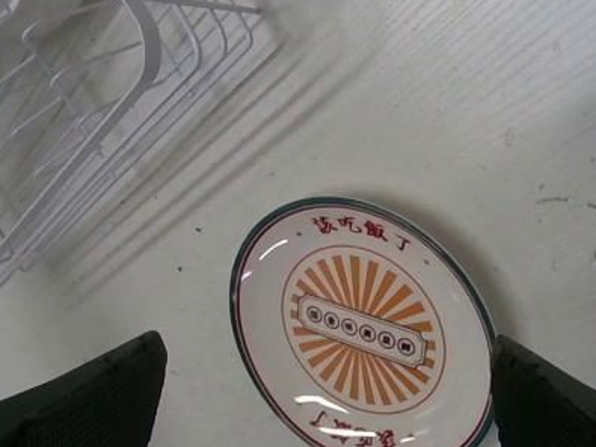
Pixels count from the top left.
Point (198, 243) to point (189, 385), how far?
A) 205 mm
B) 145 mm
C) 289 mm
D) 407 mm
B
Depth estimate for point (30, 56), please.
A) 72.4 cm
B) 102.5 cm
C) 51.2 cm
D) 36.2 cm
C
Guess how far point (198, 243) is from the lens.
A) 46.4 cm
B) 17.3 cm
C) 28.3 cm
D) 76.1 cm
A
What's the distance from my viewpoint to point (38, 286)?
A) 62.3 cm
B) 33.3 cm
A
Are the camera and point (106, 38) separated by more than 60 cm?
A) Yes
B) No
B
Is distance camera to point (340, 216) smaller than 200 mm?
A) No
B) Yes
A
